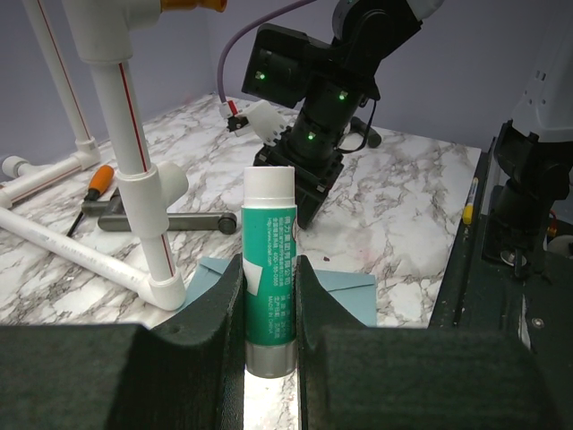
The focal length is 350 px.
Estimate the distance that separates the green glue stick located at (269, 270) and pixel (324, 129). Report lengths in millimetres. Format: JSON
{"estimate_mm": 301}

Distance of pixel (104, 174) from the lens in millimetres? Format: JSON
{"estimate_mm": 587}

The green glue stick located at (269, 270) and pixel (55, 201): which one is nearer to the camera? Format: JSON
{"estimate": "green glue stick located at (269, 270)"}

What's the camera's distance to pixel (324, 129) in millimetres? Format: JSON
{"estimate_mm": 390}

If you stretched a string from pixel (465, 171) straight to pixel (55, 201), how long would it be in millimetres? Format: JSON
{"estimate_mm": 709}

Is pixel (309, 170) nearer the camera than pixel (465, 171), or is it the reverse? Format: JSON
{"estimate": "pixel (309, 170)"}

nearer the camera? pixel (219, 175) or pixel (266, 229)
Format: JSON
{"estimate": "pixel (266, 229)"}

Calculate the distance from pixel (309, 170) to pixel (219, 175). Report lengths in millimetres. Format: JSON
{"estimate_mm": 257}

